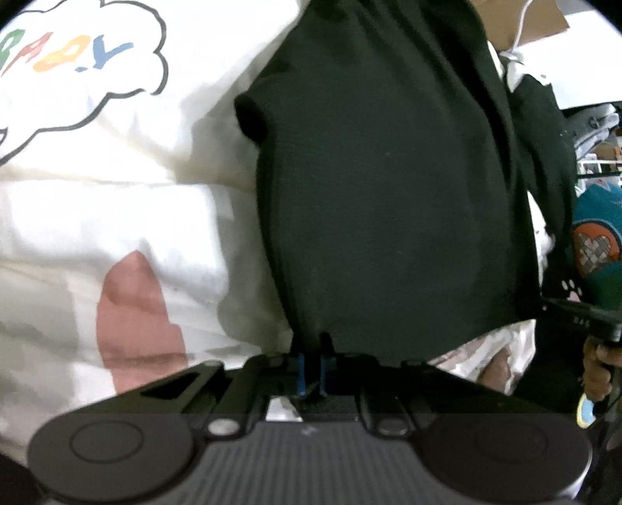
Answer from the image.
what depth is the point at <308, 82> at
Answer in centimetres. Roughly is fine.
The depth is 13 centimetres.

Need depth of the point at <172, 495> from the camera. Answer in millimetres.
Its depth is about 34 millimetres.

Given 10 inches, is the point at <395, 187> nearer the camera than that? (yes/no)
yes

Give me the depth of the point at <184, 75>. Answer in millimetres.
119 millimetres.

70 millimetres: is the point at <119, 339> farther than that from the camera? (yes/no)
yes

